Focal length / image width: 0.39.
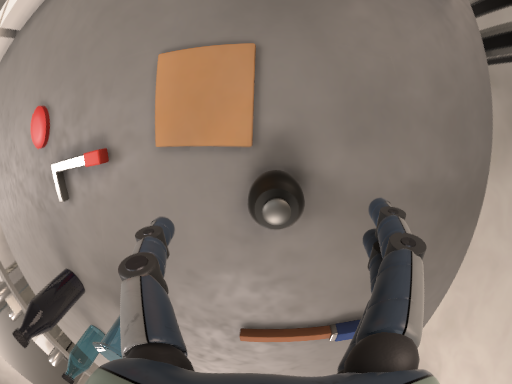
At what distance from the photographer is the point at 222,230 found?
0.623 feet

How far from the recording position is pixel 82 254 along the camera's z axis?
0.759ft

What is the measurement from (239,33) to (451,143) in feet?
0.81

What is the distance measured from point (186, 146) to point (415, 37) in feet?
0.85

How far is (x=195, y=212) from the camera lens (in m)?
0.19

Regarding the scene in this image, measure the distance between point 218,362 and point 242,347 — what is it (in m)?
0.10

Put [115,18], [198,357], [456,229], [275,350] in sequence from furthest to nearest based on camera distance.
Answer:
[198,357] > [275,350] > [456,229] > [115,18]

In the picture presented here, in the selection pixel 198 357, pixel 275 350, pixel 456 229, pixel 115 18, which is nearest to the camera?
pixel 115 18

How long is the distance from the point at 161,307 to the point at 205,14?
21.4 centimetres

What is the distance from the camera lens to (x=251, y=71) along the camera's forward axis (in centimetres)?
13.9

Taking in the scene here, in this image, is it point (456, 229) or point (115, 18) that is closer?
point (115, 18)

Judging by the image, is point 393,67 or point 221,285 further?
point 221,285

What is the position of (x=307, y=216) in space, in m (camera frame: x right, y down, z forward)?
(0.048, 0.023, 0.179)

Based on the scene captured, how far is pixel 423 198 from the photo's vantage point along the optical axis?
0.536 feet

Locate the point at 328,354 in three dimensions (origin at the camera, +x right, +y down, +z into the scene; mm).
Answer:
(133, 298, 262)

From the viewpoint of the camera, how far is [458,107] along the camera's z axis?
4.97 inches

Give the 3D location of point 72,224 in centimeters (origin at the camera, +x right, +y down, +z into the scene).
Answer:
(-28.6, 5.1, 21.3)

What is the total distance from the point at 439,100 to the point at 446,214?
0.14m

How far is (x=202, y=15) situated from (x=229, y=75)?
74 millimetres

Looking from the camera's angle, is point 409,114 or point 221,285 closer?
point 409,114

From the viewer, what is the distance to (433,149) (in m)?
0.15

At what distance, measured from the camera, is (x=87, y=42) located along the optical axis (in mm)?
131

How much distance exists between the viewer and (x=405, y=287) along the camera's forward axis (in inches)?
1.60
